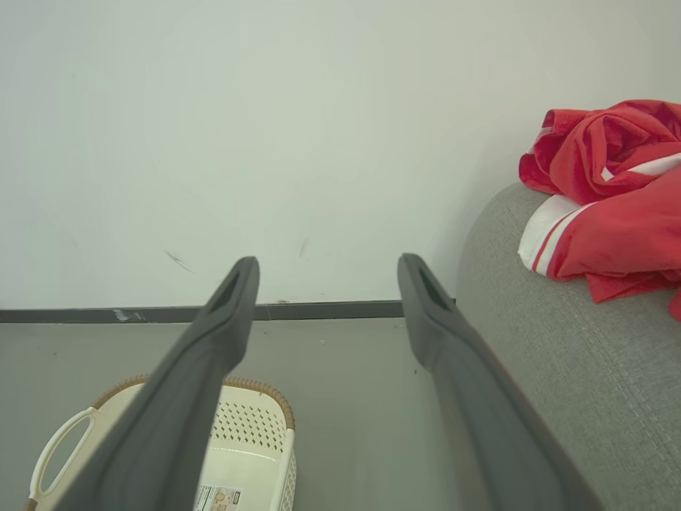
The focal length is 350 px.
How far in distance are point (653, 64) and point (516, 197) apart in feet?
0.731

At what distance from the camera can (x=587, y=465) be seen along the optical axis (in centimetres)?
24.1

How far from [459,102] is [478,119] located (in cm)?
3.5

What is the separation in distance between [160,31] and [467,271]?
0.497 meters

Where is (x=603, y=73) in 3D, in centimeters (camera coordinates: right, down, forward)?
(30.8, -21.4, 42.9)

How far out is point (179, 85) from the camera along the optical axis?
45.5 cm

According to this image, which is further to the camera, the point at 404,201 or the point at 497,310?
the point at 404,201

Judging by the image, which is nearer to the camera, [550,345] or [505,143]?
[550,345]

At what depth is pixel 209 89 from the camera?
0.457 meters

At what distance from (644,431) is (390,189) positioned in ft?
1.297

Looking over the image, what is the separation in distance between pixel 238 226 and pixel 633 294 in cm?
51.2

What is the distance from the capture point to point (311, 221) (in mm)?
583

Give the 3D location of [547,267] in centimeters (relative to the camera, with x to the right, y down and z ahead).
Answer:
(17.1, 1.0, 30.7)

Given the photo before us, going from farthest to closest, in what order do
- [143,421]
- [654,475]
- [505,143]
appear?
[505,143] → [654,475] → [143,421]

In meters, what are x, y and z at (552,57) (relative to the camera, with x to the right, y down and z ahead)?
(0.245, -0.229, 0.421)

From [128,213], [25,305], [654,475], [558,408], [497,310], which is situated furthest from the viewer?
[25,305]

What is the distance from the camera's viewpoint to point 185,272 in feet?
2.200

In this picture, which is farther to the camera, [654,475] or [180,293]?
[180,293]

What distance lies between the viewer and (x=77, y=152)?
52.0 cm

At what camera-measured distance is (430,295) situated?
94 millimetres

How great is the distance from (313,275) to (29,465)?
0.572m

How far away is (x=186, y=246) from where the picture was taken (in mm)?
630

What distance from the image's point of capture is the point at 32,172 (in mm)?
545
